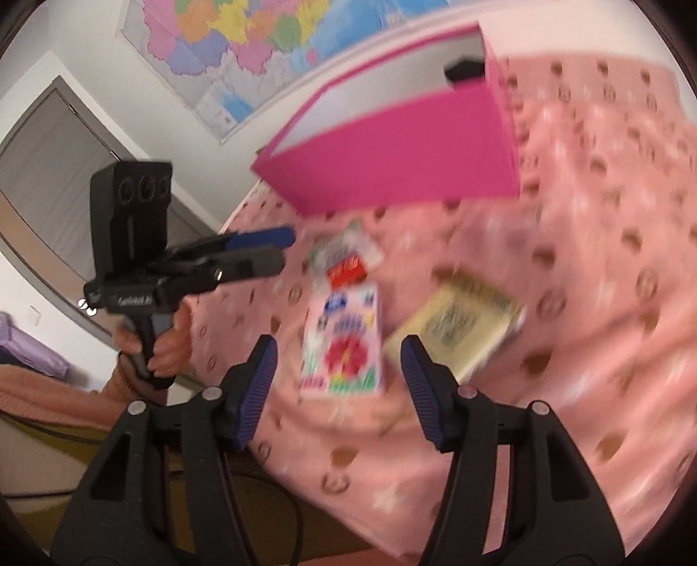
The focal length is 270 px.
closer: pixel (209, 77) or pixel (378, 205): pixel (378, 205)
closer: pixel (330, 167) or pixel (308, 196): pixel (330, 167)
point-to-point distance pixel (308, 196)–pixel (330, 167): 73 mm
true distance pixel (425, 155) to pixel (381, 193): 75 mm
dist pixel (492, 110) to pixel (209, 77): 708 mm
